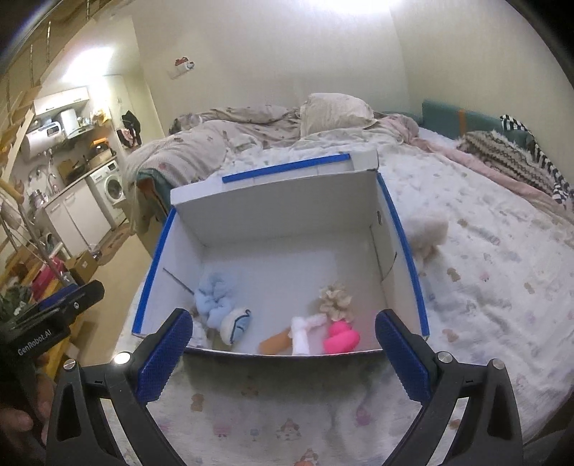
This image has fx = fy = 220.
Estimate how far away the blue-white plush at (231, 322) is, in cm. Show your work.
Actual size ≈ 3.5 cm
Edges: (223, 317), (244, 332)
Size in pixels = sqrt((244 - 223)^2 + (332 - 317)^2) = 26 px
Depth = focal length * actual size / size in pixels = 220 * 3.5 / 26 = 29.6 cm
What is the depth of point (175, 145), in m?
0.693
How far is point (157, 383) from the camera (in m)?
0.063
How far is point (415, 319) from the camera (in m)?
0.180
